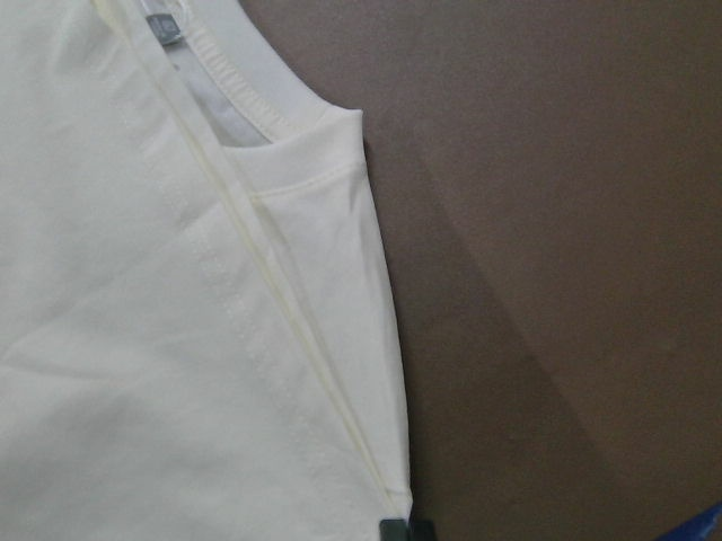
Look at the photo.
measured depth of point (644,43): 0.206 m.
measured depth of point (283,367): 0.199 m.
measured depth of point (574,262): 0.199 m.
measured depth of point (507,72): 0.210 m.
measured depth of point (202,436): 0.203 m.
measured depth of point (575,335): 0.196 m.
